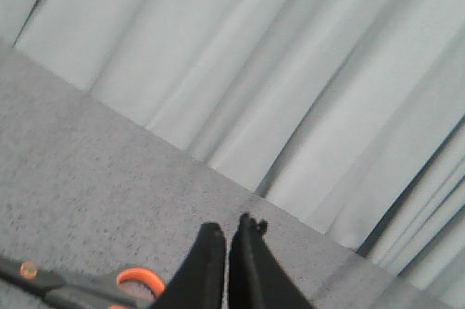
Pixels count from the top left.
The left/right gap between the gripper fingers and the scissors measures eight centimetres left.
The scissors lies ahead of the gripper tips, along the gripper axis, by fourteen centimetres.
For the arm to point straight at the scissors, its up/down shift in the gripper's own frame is fourteen centimetres down.
